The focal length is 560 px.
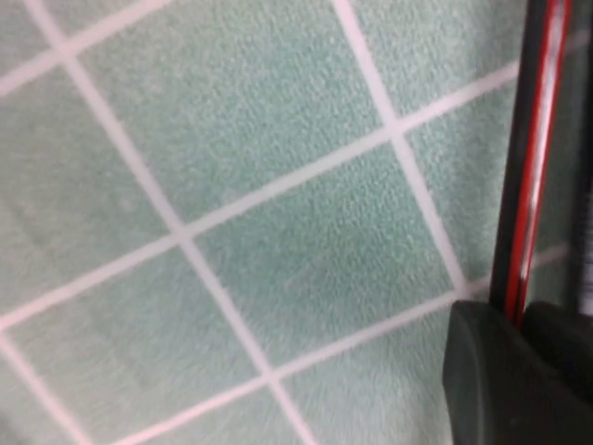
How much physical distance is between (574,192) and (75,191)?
3.66 inches

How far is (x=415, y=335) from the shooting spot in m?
0.122

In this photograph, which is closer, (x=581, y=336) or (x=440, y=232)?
(x=581, y=336)

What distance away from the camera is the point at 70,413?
0.126m

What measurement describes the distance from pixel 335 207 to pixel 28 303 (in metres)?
0.065

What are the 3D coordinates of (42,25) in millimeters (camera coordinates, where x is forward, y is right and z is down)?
(93, -41, -34)

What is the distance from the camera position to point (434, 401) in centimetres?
12.8

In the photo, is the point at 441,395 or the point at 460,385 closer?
the point at 460,385

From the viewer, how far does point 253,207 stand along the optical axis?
0.357ft

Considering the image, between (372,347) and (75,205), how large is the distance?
0.223ft

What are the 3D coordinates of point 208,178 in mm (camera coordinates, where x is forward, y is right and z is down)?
(106, -15, -10)

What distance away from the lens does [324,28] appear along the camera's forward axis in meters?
0.096

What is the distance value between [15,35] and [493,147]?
0.284 ft

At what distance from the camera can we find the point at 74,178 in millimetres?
105

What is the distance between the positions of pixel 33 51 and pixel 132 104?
0.018 m

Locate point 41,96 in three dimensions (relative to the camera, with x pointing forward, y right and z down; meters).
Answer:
(0.098, -0.043, -0.023)

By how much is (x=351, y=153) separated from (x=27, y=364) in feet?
0.268

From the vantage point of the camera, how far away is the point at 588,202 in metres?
0.104

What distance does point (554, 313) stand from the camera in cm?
10.6

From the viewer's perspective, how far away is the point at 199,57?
0.315 feet

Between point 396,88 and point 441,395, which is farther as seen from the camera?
point 441,395
